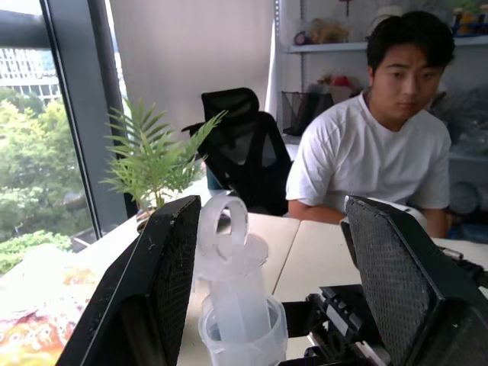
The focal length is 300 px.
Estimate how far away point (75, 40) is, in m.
0.90
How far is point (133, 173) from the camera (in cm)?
44.3
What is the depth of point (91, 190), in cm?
109.9
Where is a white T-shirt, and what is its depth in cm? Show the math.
Location: (349, 155)
Edge pixels: (298, 151), (447, 155)
Span in the image = √((447 - 298)² + (155 - 151)²) = 149 px
Physical span ≈ 46.5 cm
Depth = focal length × physical span / span in the image = 300 × 46.5 / 149 = 93.6 cm
